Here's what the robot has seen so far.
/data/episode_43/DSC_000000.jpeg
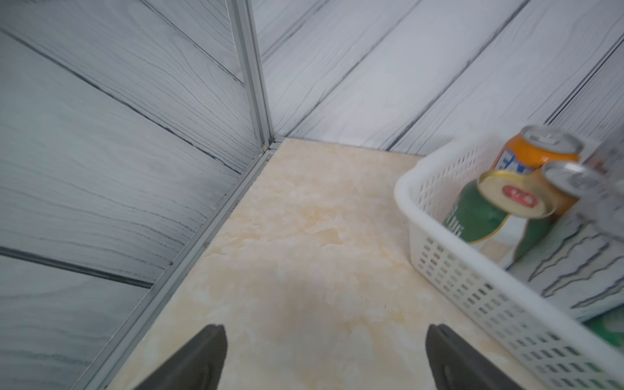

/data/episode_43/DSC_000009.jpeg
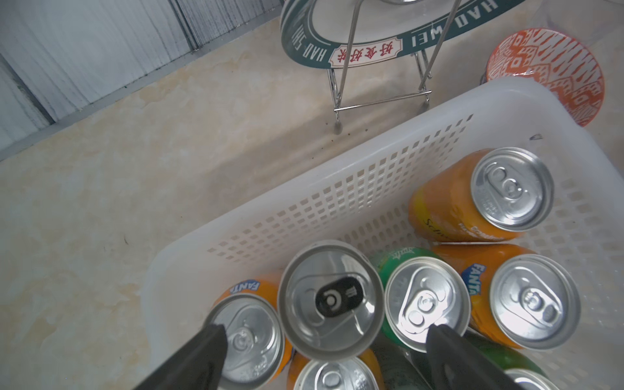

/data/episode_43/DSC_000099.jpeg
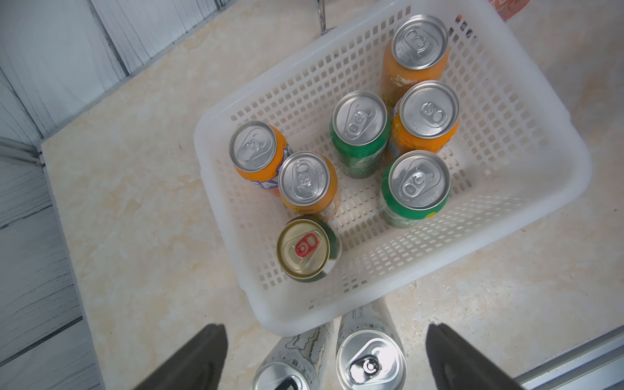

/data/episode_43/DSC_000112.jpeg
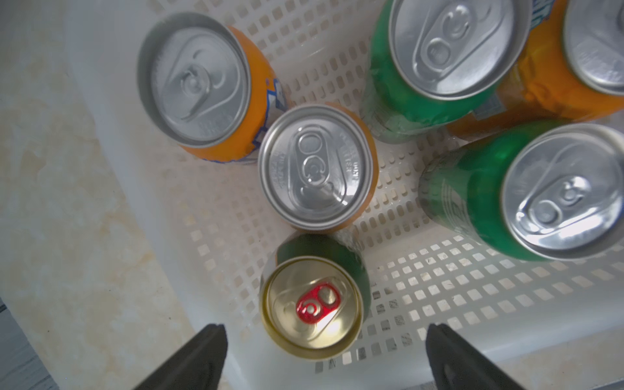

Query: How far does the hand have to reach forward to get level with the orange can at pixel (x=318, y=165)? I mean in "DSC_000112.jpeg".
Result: Approx. 1.4 inches.
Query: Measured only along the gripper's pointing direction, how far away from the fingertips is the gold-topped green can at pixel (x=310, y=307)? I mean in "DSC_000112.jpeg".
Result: 0.6 inches ahead.
